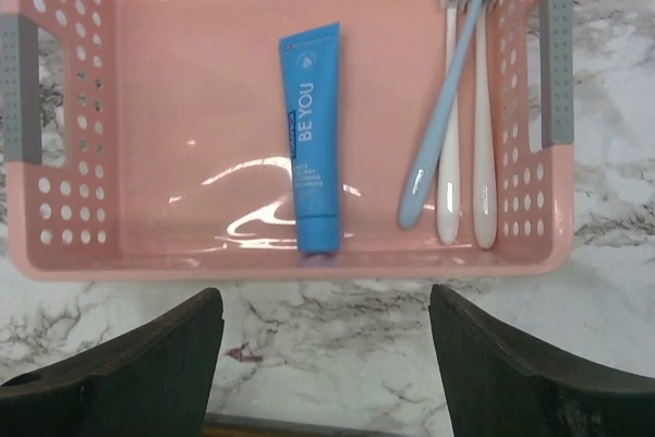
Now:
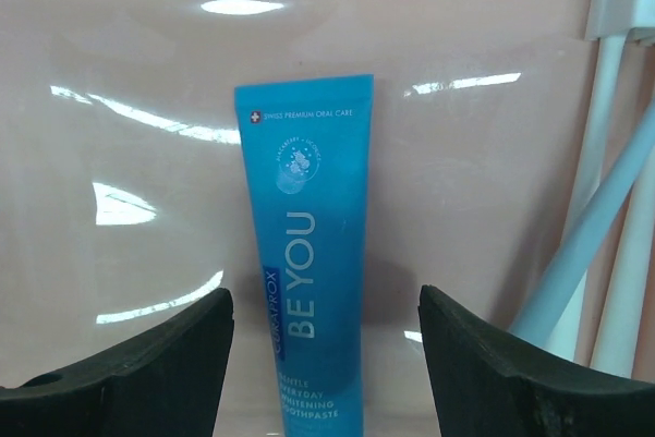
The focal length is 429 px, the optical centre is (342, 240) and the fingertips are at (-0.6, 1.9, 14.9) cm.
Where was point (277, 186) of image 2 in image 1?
[296, 74]
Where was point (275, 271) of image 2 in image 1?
[293, 112]
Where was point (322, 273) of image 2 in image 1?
[316, 109]
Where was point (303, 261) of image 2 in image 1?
[307, 103]
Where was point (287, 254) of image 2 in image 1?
[299, 102]
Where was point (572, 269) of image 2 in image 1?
[443, 105]
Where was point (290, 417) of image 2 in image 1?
[297, 190]
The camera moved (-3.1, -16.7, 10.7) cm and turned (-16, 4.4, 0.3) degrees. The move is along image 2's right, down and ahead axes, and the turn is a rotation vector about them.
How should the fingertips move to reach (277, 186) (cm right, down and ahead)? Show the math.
Same point in image 1: (296, 74)
Lens distortion: small
Without the rotation = (296, 74) rotated by (16, -4.4, -0.3) degrees = (250, -88)
Parallax in y = -88 - 186 = -274 px
Pixels from centre = -88 - 240 = -328 px
Depth = (focal length * move down - pixels from centre * move ahead) / parallax = (429 * (-16.7) - (-328) * 10.7) / (-274) = (-7164.3 - (-3509.6)) / (-274) = -3654.7 / (-274) = 13.3 cm
Right of the camera = (x - centre x) * depth / focal length = (277 - 342) * 13.3 / 429 = -2.0 cm
Down from the camera = (y - centre y) * depth / focal length = (186 - 240) * 13.3 / 429 = -1.7 cm
Offset = (right, down, depth) - fingertips = (-2.0, -1.7, 13.3) - (-0.6, 1.9, 14.9) = (-1.4, -3.6, -1.6) cm
Between the fingers? no
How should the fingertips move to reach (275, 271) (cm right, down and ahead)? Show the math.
Same point in image 1: (293, 112)
Lens distortion: small
Without the rotation = (293, 112) rotated by (16, -4.4, -0.3) degrees = (249, -37)
Parallax in y = -37 - 271 = -308 px
Pixels from centre = -37 - 240 = -277 px
Depth = (focal length * move down - pixels from centre * move ahead) / parallax = (429 * (-16.7) - (-277) * 10.7) / (-308) = (-7164.3 - (-2963.9)) / (-308) = -4200.4 / (-308) = 13.6 cm
Right of the camera = (x - centre x) * depth / focal length = (275 - 342) * 13.6 / 429 = -2.1 cm
Down from the camera = (y - centre y) * depth / focal length = (271 - 240) * 13.6 / 429 = 1.0 cm
Offset = (right, down, depth) - fingertips = (-2.1, 1.0, 13.6) - (-0.6, 1.9, 14.9) = (-1.5, -0.9, -1.3) cm
Between the fingers? maybe
